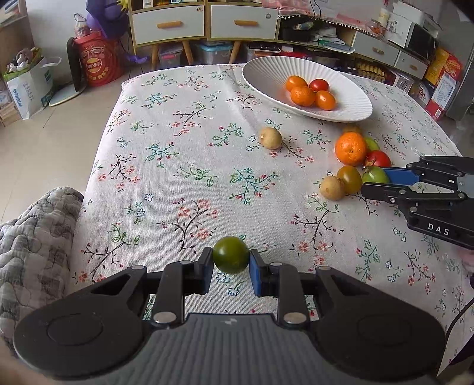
[request] True or false: from the camera, it is false that the red tomato @ 376,158 is left of the small brown fruit @ 270,136?
[reply] True.
[request] If a cursor that belongs on the red tomato @ 376,158 sat on the small brown fruit @ 270,136 instead, which way would it be off, right or left?
[reply] Left.
[request] If you convert top-origin pixel y to y-up coordinates using y' = height - y, which has the smaller y', the orange tomato @ 293,80 or the red tomato @ 376,158?
[reply] The red tomato.
